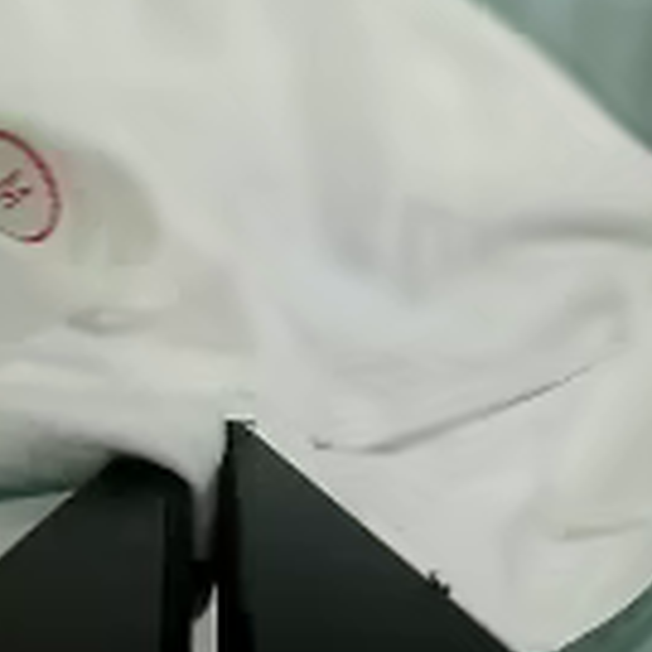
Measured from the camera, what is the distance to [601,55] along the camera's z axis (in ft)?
1.64

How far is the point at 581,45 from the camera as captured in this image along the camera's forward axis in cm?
48.5

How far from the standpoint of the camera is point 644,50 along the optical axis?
1.763 ft

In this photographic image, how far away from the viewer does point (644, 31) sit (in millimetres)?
529

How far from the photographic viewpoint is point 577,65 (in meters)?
0.48

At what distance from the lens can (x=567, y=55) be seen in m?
0.48

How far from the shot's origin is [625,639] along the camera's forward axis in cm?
67.0
